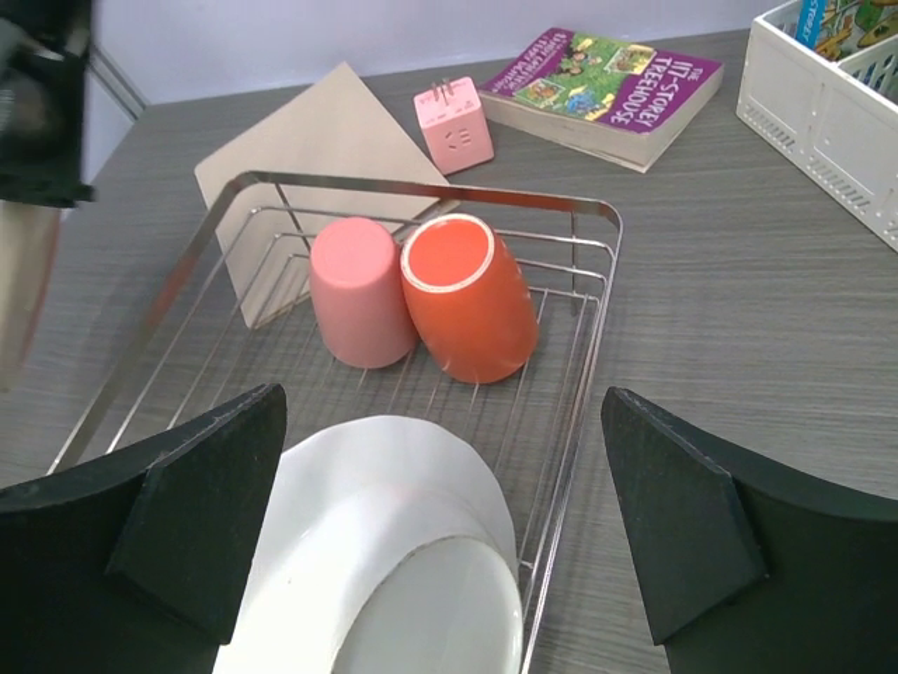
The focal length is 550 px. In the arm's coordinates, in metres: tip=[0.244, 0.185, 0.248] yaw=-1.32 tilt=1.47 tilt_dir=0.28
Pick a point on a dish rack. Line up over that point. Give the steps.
Dish rack: pixel (191, 357)
Spot straight below the gripper: (561, 572)
Gap right in the picture ≈ -0.327 m
Gap up in the picture ≈ 0.205 m
Picture right, in the arm's axes = (cos(yaw), sin(yaw)) = (cos(-1.32), sin(-1.32)) = (0.248, -0.969)
Picture up, in the arm's axes = (-sin(yaw), cos(yaw)) = (0.969, 0.248)
Move = gap right × picture right + gap up × picture up = -0.327 × (0.248, -0.969) + 0.205 × (0.969, 0.248) = (0.118, 0.368) m
New position = tip + move = (0.244, 0.185) + (0.118, 0.368) = (0.362, 0.553) m
Distance to move = √(0.118² + 0.368²) = 0.386 m
Lined up before moving (within 0.02 m)? 0.386 ≥ 0.02, so no
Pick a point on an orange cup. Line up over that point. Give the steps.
Orange cup: pixel (469, 302)
Spot straight below the gripper: (561, 572)
Gap right in the picture ≈ -0.024 m
Gap up in the picture ≈ 0.127 m
Picture right, in the arm's axes = (cos(yaw), sin(yaw)) = (cos(-1.32), sin(-1.32)) = (0.248, -0.969)
Picture up, in the arm's axes = (-sin(yaw), cos(yaw)) = (0.969, 0.248)
Move = gap right × picture right + gap up × picture up = -0.024 × (0.248, -0.969) + 0.127 × (0.969, 0.248) = (0.117, 0.055) m
New position = tip + move = (0.244, 0.185) + (0.117, 0.055) = (0.361, 0.240) m
Distance to move = √(0.117² + 0.055²) = 0.129 m
Lined up before moving (within 0.02 m)? 0.129 ≥ 0.02, so no
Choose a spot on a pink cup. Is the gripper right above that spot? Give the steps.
Pink cup: pixel (362, 316)
Spot straight below the gripper: (561, 572)
Gap right in the picture ≈ -0.101 m
Gap up in the picture ≈ 0.143 m
Picture right, in the arm's axes = (cos(yaw), sin(yaw)) = (cos(-1.32), sin(-1.32)) = (0.248, -0.969)
Picture up, in the arm's axes = (-sin(yaw), cos(yaw)) = (0.969, 0.248)
Move = gap right × picture right + gap up × picture up = -0.101 × (0.248, -0.969) + 0.143 × (0.969, 0.248) = (0.114, 0.133) m
New position = tip + move = (0.244, 0.185) + (0.114, 0.133) = (0.358, 0.318) m
Distance to move = √(0.114² + 0.133²) = 0.175 m
Lined up (within 0.02 m)? 0.175 ≥ 0.02, so no
